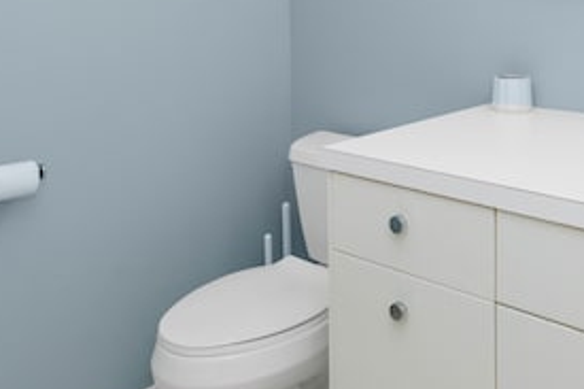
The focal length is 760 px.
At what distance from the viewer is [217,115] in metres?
2.36

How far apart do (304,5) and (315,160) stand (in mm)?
622

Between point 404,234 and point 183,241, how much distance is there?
111 cm

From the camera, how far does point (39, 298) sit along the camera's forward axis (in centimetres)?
207

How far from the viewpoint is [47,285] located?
2.08m

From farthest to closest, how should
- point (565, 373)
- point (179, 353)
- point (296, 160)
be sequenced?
1. point (296, 160)
2. point (179, 353)
3. point (565, 373)

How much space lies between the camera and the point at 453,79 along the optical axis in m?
2.01

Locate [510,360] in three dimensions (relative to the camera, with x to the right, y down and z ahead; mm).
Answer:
(362, 274, 1219)

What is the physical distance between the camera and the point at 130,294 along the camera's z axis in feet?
7.38

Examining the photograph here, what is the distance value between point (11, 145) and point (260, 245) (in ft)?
2.86

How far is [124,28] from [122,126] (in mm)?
263

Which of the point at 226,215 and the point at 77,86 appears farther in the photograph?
the point at 226,215

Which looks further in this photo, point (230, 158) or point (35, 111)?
point (230, 158)

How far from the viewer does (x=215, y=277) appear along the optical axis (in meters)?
2.42

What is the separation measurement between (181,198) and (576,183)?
1.38 meters

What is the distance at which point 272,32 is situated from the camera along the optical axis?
8.10 feet

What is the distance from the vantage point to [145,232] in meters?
2.25

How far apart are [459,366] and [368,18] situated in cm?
123

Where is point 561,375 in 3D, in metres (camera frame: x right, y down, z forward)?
(0.42, 0.28, 1.15)

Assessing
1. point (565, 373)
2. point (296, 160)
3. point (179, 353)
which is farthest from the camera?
point (296, 160)

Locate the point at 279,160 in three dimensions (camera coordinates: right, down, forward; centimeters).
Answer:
(-4, -11, 255)

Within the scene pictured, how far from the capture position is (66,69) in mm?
2019

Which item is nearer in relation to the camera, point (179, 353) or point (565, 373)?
point (565, 373)
